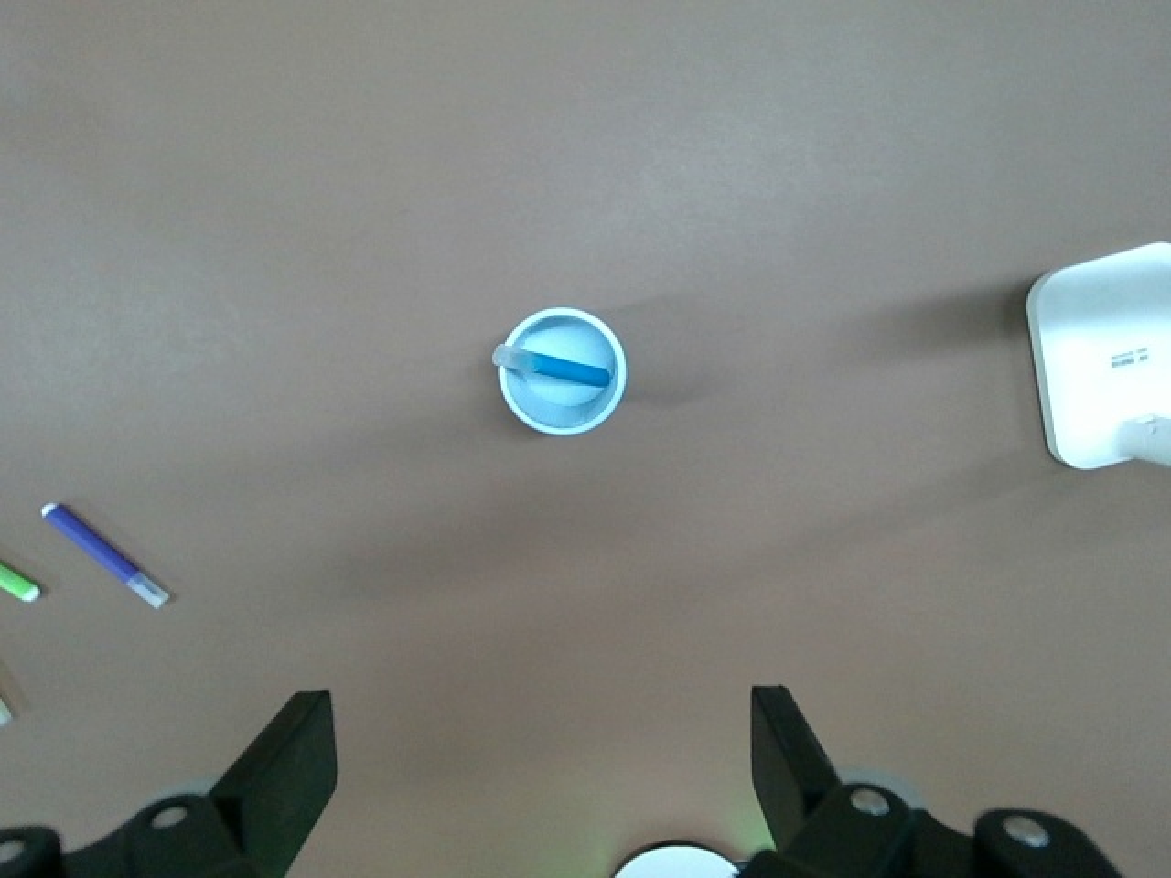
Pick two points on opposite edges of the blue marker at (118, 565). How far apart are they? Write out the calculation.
True size ≈ 13.2 cm
Opposite edges: (46, 505), (163, 602)
Size in pixels = √((163 − 46)² + (602 − 505)²) = 152 px
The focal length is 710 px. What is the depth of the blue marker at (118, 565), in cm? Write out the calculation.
Depth = focal length × true size ÷ size in pixels = 710 × 13.2 ÷ 152 = 61.7 cm
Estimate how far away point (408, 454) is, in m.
0.618
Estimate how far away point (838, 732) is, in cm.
66.5
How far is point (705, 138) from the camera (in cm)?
55.3
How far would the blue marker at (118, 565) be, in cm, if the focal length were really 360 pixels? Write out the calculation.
Depth = focal length × true size ÷ size in pixels = 360 × 13.2 ÷ 152 = 31.3 cm
